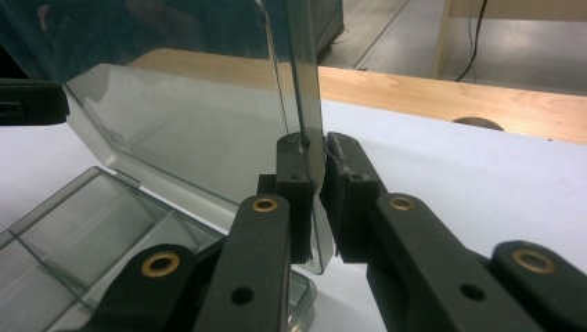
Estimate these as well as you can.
> Pick the farther one: point [49, 137] or point [536, 85].
I'd go with point [536, 85].
> Tell me whether point [396, 50] is closer to the camera than point [136, 209]. Return a boolean.
False
> What is the depth value of point [263, 226]? [mm]
Roughly 66 mm from the viewpoint.
> So how far away from us is point [382, 198] in this picture? [mm]
Roughly 77 mm.
> Estimate depth: point [471, 257]. [mm]
I'd estimate 57 mm.
> Could you tell me how far apart point [382, 198] and point [136, 209] really are? [mm]
I'd say 191 mm.
